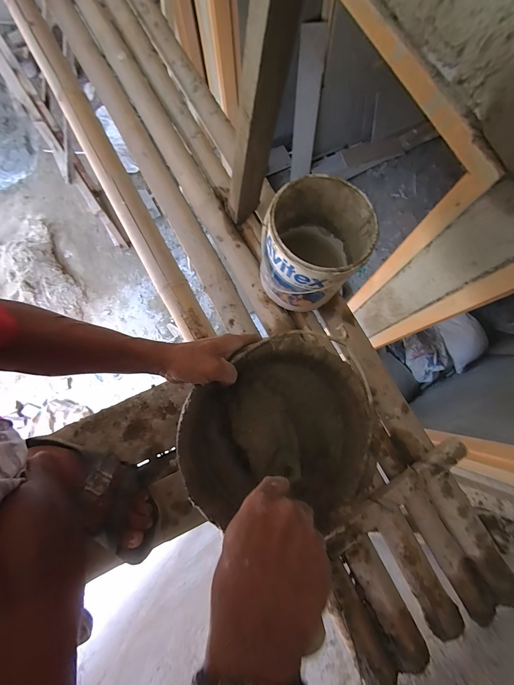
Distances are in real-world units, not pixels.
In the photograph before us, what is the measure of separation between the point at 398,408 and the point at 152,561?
179.0 centimetres

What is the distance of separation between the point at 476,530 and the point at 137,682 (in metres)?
1.076

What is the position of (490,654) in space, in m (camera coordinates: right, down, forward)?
(0.418, 0.559, 0.516)

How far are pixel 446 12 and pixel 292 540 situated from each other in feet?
2.424

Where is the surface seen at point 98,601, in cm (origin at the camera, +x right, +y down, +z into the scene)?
(-81.0, 132.4, 146.9)

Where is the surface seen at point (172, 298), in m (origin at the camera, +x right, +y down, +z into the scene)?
(-0.185, -0.098, 0.632)

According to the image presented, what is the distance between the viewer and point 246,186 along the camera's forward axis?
59.4cm

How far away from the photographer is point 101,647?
113.3 centimetres

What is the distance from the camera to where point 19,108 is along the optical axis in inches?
67.53

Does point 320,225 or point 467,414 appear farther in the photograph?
point 467,414

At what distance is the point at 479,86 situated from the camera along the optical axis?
0.442 metres

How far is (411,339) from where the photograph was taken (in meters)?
2.461

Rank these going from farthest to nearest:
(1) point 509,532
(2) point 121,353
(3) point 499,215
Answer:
1. (1) point 509,532
2. (3) point 499,215
3. (2) point 121,353

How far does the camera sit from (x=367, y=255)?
1.519ft

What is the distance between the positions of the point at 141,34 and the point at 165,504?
3.926ft

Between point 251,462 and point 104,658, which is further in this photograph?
point 104,658

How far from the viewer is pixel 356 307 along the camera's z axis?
3.691 feet

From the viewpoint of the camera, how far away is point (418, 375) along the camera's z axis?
8.229ft

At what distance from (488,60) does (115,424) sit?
0.810m

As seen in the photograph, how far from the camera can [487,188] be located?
1.596 ft

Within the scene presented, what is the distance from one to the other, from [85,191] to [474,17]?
259.2 centimetres

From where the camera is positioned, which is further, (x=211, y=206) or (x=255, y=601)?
(x=211, y=206)

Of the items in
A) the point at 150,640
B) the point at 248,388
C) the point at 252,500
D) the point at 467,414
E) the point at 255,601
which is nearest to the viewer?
the point at 255,601
